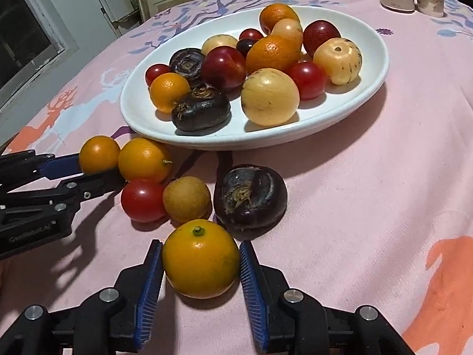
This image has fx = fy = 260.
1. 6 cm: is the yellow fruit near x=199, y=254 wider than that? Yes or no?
No
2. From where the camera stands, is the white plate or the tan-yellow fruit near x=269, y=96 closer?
The white plate
